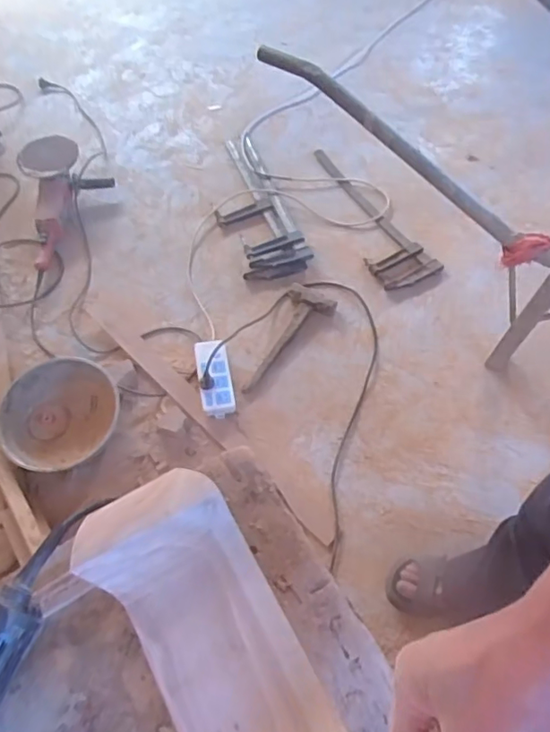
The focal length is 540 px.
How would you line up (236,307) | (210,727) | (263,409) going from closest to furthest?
1. (210,727)
2. (263,409)
3. (236,307)

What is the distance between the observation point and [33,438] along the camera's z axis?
4.007 ft

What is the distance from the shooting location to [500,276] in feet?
4.617

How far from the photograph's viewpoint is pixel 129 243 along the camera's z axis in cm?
151.7

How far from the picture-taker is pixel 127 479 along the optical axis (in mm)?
1187

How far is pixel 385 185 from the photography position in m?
1.613

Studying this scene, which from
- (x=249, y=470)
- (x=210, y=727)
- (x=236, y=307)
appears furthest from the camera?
(x=236, y=307)

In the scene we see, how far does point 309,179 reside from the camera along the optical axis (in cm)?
163.6

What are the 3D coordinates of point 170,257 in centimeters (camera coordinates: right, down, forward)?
(-28.7, -30.0, 149.4)

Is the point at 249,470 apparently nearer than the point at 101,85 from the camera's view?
Yes

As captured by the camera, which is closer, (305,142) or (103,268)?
(103,268)

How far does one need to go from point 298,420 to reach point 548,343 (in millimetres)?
678

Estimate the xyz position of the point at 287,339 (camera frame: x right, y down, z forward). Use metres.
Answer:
(0.030, -0.067, 1.368)

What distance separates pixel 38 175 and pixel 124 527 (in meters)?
1.434

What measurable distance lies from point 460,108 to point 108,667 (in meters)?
1.904

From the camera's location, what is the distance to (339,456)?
48.27 inches

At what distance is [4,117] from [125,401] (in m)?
1.135

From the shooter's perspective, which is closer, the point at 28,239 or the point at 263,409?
the point at 263,409

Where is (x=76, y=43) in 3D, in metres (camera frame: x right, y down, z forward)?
(-0.727, -1.183, 1.987)

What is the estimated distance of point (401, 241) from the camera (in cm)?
153.1

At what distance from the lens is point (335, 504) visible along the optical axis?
3.813 ft

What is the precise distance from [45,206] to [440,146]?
3.939 feet

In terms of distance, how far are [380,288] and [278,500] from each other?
1046mm
